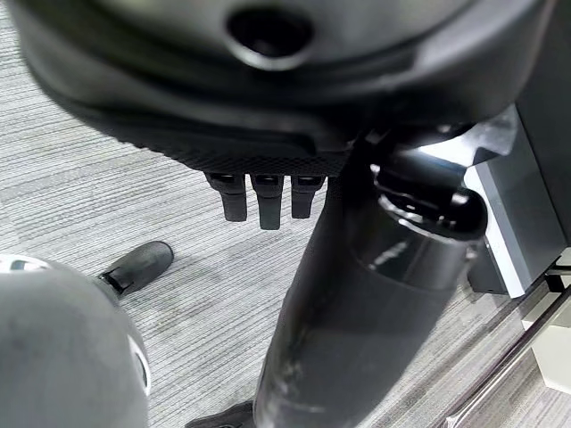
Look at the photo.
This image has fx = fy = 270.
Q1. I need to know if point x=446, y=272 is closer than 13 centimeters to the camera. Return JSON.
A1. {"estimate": true}

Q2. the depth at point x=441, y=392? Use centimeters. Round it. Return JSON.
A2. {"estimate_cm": 78}

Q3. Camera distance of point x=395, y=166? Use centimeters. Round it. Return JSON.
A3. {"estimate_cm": 6}

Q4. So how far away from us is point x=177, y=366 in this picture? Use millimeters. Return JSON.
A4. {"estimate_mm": 548}

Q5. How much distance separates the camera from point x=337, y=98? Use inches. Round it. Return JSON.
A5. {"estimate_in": 2}

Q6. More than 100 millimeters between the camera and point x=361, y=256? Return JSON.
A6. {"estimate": false}

